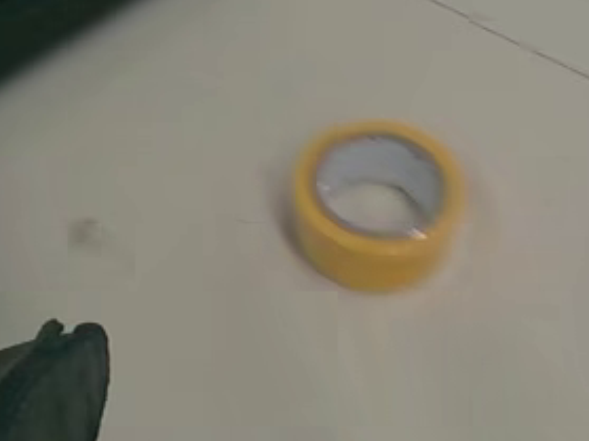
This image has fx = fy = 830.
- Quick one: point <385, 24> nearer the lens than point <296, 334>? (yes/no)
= no
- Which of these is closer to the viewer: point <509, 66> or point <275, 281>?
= point <275, 281>
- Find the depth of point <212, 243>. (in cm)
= 22.0
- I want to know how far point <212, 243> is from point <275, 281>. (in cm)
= 2.0
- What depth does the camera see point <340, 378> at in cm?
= 19.9
